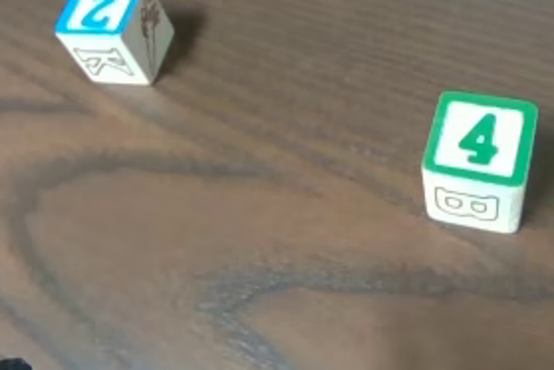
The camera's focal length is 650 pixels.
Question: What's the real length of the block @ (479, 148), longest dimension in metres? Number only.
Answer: 0.042

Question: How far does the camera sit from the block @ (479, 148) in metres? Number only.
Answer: 0.187

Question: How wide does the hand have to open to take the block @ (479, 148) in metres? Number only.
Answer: 0.029

